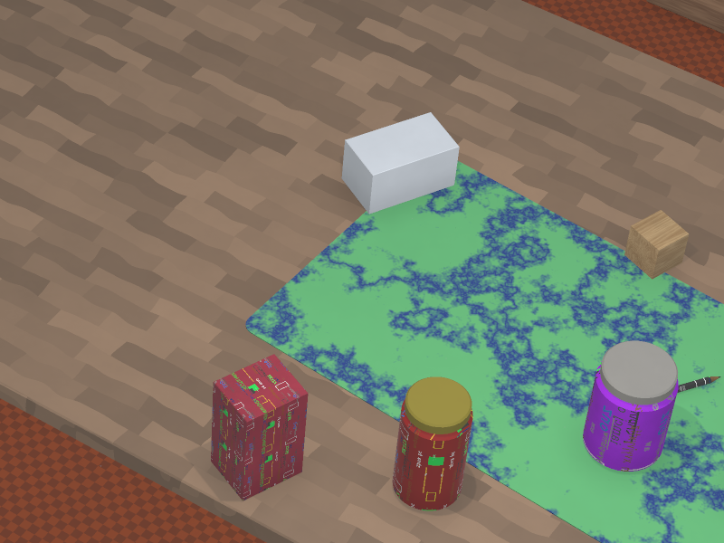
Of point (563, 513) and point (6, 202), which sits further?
point (6, 202)

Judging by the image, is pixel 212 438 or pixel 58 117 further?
pixel 58 117

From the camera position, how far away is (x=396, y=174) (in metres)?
2.670

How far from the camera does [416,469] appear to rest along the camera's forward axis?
233.7 cm

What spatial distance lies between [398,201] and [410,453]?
468 mm

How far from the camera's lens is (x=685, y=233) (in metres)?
2.640

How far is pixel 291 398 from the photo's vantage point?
91.00 inches

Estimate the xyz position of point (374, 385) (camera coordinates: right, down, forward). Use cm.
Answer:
(1.4, 12.8, 250.4)

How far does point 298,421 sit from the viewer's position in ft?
7.685

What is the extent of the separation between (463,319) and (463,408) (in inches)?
11.57

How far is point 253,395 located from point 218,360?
0.214m

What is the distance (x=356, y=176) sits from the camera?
8.836ft

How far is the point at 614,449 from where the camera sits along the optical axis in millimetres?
2413

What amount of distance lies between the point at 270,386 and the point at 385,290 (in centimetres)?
32.8

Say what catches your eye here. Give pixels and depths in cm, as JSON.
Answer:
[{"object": "jar", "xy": [433, 443], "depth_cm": 230.1}, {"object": "box", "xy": [400, 162], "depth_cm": 266.7}]

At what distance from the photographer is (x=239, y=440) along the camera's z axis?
2.321m

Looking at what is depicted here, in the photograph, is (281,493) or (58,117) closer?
(281,493)

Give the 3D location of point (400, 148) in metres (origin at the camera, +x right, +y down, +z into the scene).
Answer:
(0.046, -0.147, 2.684)
